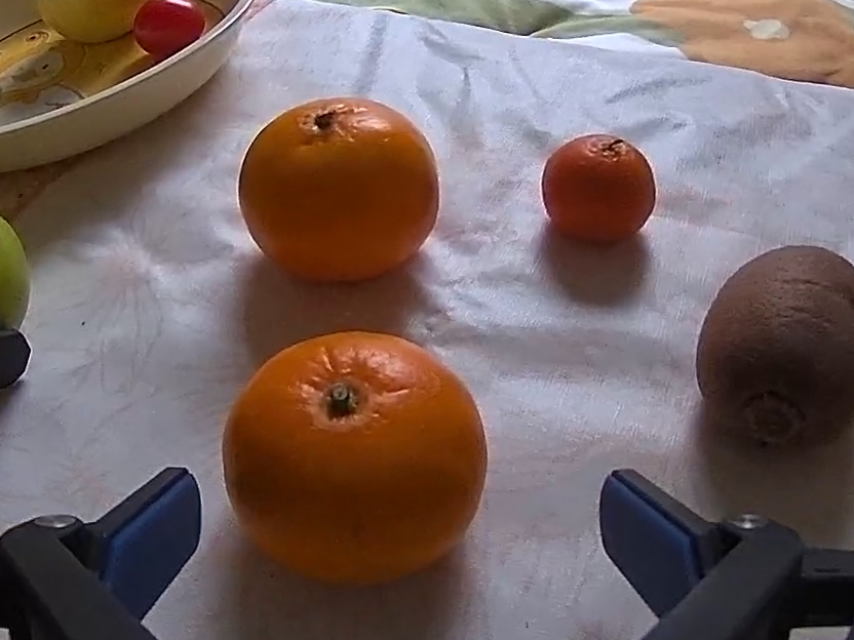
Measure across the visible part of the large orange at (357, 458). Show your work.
True size ≈ 5.0 cm
Endpoints: (224, 477), (485, 440)
Size in pixels = sqrt((485 - 224)^2 + (477 - 440)^2) = 264 px
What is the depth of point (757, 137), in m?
0.28
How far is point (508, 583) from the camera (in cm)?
16.7
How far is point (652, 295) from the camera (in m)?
0.22
